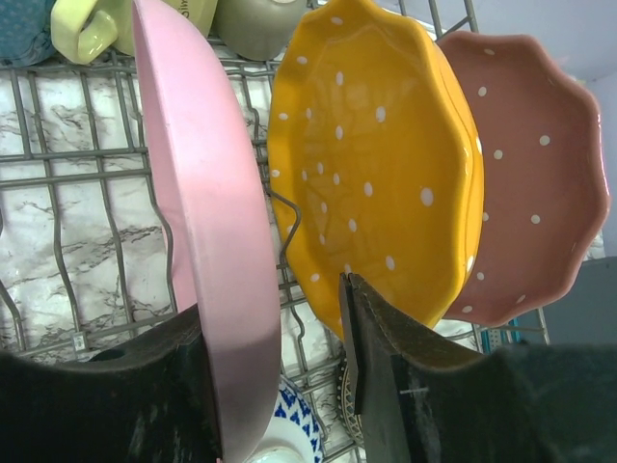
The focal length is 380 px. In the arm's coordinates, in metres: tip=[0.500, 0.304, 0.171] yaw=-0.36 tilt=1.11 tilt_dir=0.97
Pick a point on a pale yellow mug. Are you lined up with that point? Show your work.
Pale yellow mug: pixel (99, 28)
Where the gripper would land if it went straight down: (217, 295)
Gap right in the picture ≈ -0.089 m
Gap up in the picture ≈ 0.163 m
Picture right, in the arm's axes = (cos(yaw), sin(yaw)) = (cos(-0.36), sin(-0.36)) = (0.936, -0.352)
Picture up, in the arm's axes = (-sin(yaw), cos(yaw)) = (0.352, 0.936)
Move = gap right × picture right + gap up × picture up = -0.089 × (0.936, -0.352) + 0.163 × (0.352, 0.936) = (-0.026, 0.184) m
Target = tip + move = (0.500, 0.304) + (-0.026, 0.184) = (0.474, 0.488) m
Length of the move = √((-0.026)² + 0.184²) = 0.186 m
Lined up (within 0.02 m)? 0.186 ≥ 0.02, so no
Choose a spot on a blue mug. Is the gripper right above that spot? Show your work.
Blue mug: pixel (24, 18)
Where the gripper would land if it went straight down: (217, 295)
Gap right in the picture ≈ -0.121 m
Gap up in the picture ≈ 0.143 m
Picture right, in the arm's axes = (cos(yaw), sin(yaw)) = (cos(-0.36), sin(-0.36)) = (0.936, -0.352)
Picture up, in the arm's axes = (-sin(yaw), cos(yaw)) = (0.352, 0.936)
Move = gap right × picture right + gap up × picture up = -0.121 × (0.936, -0.352) + 0.143 × (0.352, 0.936) = (-0.063, 0.176) m
Target = tip + move = (0.500, 0.304) + (-0.063, 0.176) = (0.437, 0.480) m
Length of the move = √((-0.063)² + 0.176²) = 0.187 m
Lined up (within 0.02 m)? 0.187 ≥ 0.02, so no
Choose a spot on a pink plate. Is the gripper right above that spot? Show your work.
Pink plate: pixel (547, 200)
Where the gripper would land if it went straight down: (217, 295)
Gap right in the picture ≈ 0.155 m
Gap up in the picture ≈ 0.050 m
Picture right, in the arm's axes = (cos(yaw), sin(yaw)) = (cos(-0.36), sin(-0.36)) = (0.936, -0.352)
Picture up, in the arm's axes = (-sin(yaw), cos(yaw)) = (0.352, 0.936)
Move = gap right × picture right + gap up × picture up = 0.155 × (0.936, -0.352) + 0.050 × (0.352, 0.936) = (0.163, -0.008) m
Target = tip + move = (0.500, 0.304) + (0.163, -0.008) = (0.663, 0.296) m
Length of the move = √(0.163² + (-0.008)²) = 0.163 m
Lined up (within 0.02 m)? 0.163 ≥ 0.02, so no
